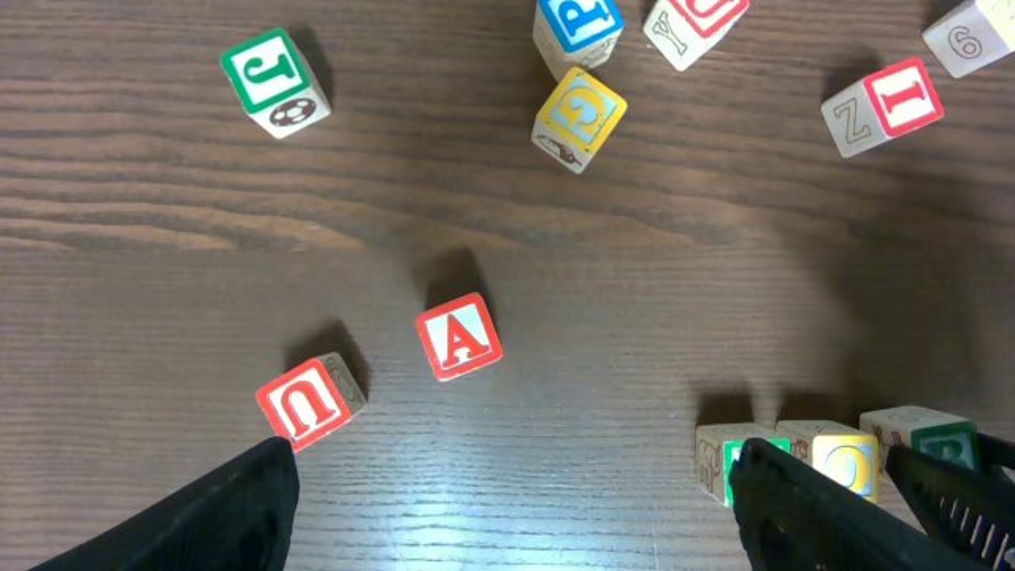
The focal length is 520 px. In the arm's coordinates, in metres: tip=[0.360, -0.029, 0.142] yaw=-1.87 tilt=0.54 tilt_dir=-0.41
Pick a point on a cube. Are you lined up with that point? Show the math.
Cube: at (460, 337)
Going straight down, the gripper lands at: (488, 381)
Gap right in the picture: about -0.013 m
Gap up in the picture: about 0.021 m
Picture right, in the arm's axes = (cos(yaw), sin(yaw)) = (cos(-1.87), sin(-1.87)) = (-0.295, -0.956)
Picture up, in the arm's axes = (-sin(yaw), cos(yaw)) = (0.956, -0.295)
Move = gap right * picture right + gap up * picture up = -0.013 * (-0.295, -0.956) + 0.021 * (0.956, -0.295) = (0.024, 0.006) m
Target = tip + move = (0.360, -0.029) + (0.024, 0.006) = (0.384, -0.023) m
Distance to move = sqrt(0.024^2 + 0.006^2) = 0.025 m
Lined up (within 0.02 m)? 0.025 >= 0.02, so no
